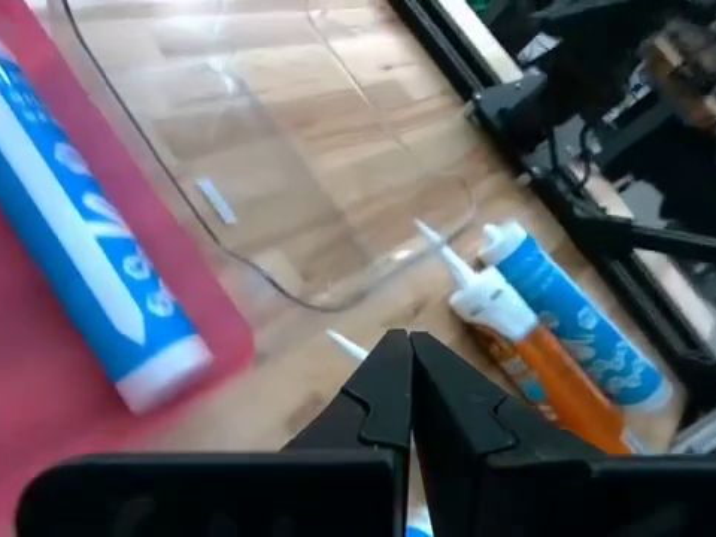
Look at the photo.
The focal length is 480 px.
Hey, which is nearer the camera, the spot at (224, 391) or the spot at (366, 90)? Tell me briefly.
The spot at (224, 391) is nearer the lens.

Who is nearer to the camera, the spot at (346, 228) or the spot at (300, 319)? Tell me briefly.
Should be the spot at (300, 319).

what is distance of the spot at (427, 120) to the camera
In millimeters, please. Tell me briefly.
That's 529 millimetres.

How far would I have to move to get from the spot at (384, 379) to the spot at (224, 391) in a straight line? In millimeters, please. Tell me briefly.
About 232 millimetres, straight-line.

